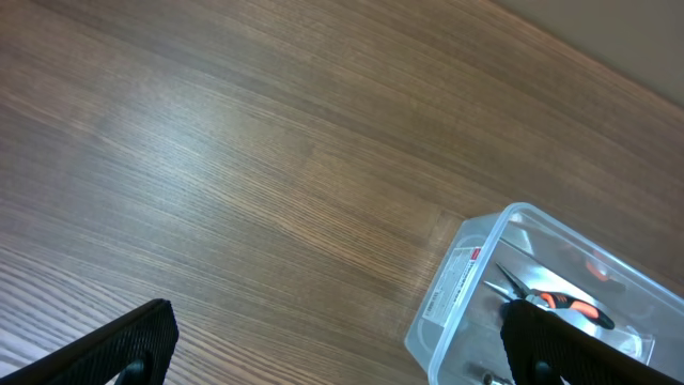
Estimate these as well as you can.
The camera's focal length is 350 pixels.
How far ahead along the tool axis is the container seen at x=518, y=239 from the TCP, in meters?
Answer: 0.278 meters
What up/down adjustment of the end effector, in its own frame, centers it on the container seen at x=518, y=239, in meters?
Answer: down: 0.158 meters
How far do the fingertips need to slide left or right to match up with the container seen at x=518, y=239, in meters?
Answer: right: 0.210 meters
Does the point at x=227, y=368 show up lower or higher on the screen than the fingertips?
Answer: lower
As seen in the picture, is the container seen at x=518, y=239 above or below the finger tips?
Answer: above
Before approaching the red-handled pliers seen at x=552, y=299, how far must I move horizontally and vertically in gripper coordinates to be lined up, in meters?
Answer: right: 0.247 meters, then down: 0.221 meters
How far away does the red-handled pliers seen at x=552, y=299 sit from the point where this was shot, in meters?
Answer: 0.409 meters
